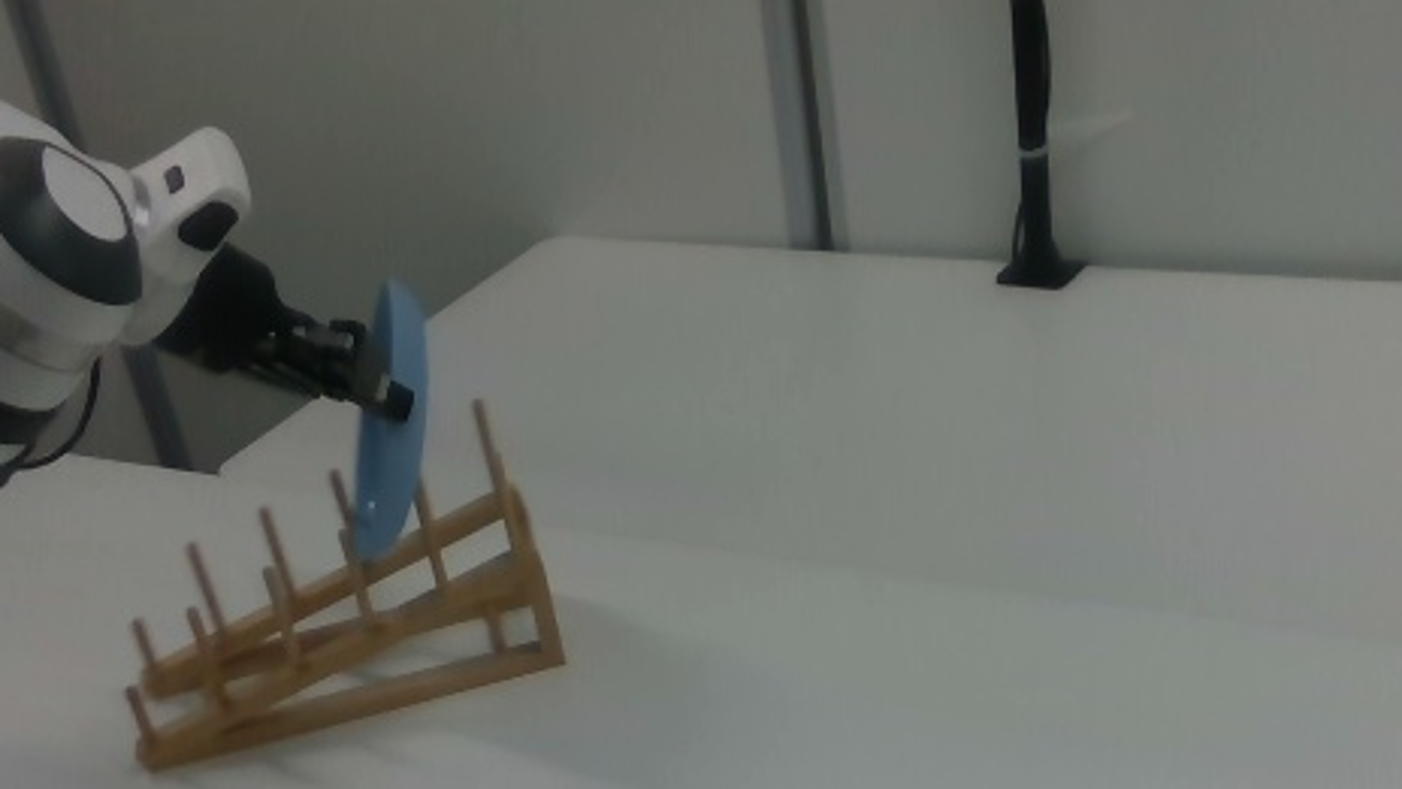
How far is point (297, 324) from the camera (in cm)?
110.2
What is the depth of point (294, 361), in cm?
112.2
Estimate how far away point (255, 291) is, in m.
1.080
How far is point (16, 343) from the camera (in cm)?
91.3
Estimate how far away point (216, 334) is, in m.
1.070
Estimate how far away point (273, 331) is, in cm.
109.0
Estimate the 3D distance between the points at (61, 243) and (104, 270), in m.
0.024
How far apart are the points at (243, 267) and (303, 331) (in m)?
0.051
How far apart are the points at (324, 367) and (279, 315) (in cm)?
6.2
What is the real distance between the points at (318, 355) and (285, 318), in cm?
3.4
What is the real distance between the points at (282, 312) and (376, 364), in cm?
7.4
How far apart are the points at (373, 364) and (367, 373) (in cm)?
0.7
